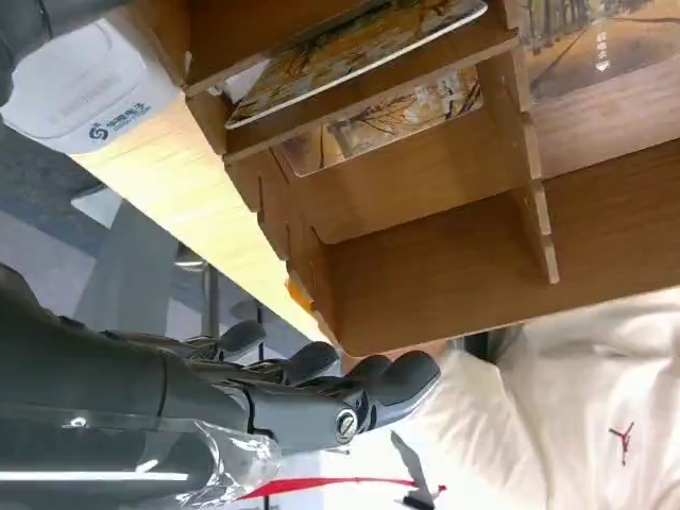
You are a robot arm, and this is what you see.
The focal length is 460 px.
1. From where this photo was taken, how far away is the spot at (x=584, y=163)? No need to be exact.
0.23 meters
2. Verify: the spot at (x=510, y=156) has smaller depth from the camera than the spot at (x=319, y=48).
no
3. Estimate the camera's range to the spot at (x=578, y=78). No need to be exact.
0.20 meters
4. What depth does the camera see the spot at (x=485, y=103) at? No need to be exact.
0.20 meters
5. Estimate depth: the spot at (x=548, y=150). No need to be exact.
0.23 meters
6. Quick one: depth of the spot at (x=544, y=105)? No need to be exact.
0.22 meters
